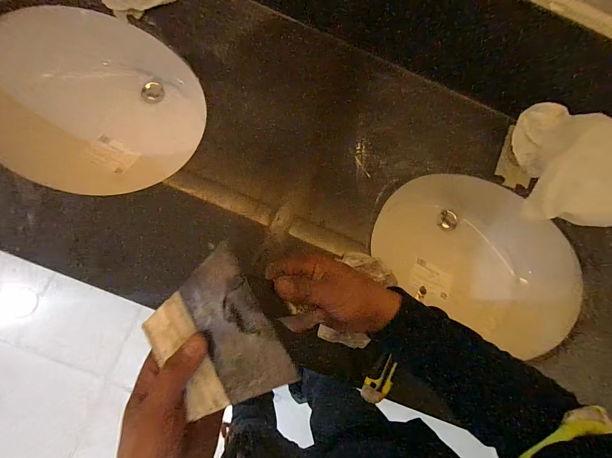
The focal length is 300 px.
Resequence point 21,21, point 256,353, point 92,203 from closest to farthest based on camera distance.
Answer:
point 256,353
point 92,203
point 21,21

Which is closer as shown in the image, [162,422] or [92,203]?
[162,422]

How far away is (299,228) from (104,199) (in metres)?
0.340

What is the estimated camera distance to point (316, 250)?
1.783ft

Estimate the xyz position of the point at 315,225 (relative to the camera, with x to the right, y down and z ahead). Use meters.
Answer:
(0.017, -0.007, 0.553)

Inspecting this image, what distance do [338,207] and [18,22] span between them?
0.721m

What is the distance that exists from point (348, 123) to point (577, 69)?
34.8cm

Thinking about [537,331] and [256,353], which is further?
[537,331]

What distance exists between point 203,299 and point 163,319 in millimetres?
38

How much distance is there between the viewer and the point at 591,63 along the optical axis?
1.443 ft

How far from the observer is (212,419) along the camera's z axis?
25.5 centimetres

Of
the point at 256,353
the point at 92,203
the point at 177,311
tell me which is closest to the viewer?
the point at 256,353

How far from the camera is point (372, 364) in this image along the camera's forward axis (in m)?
0.508

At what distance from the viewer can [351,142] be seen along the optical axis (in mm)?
564

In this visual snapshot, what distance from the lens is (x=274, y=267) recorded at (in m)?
0.536

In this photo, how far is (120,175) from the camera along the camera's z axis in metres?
0.665

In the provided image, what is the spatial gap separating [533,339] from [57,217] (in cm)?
97.7

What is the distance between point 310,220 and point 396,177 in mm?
186

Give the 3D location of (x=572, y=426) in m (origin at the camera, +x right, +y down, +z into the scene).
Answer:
(0.237, 0.176, 0.271)

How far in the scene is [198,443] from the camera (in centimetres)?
24.1

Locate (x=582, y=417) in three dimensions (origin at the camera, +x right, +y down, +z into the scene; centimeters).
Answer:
(25.0, 17.1, 27.6)

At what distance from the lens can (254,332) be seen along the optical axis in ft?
0.713

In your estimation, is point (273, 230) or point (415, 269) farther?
point (415, 269)
